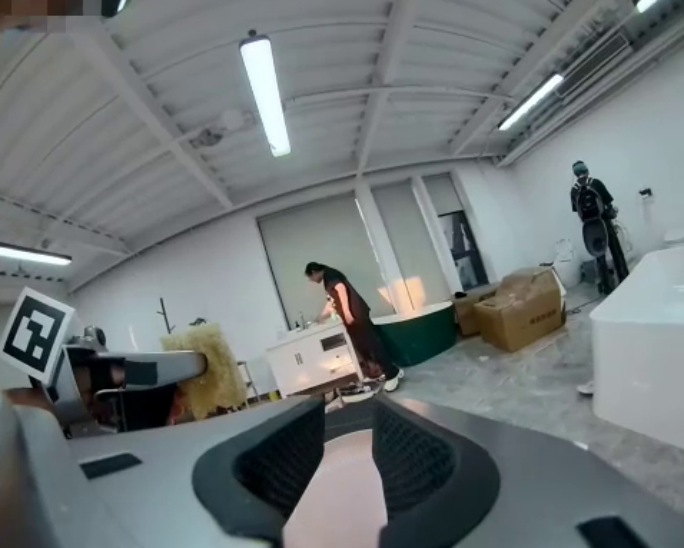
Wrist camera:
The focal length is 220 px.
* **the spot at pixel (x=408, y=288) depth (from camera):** 10 ft.
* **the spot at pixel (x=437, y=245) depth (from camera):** 11 ft.
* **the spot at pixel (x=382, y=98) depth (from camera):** 6 ft.
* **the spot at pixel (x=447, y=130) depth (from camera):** 9 ft.
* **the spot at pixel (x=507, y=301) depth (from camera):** 6 ft.
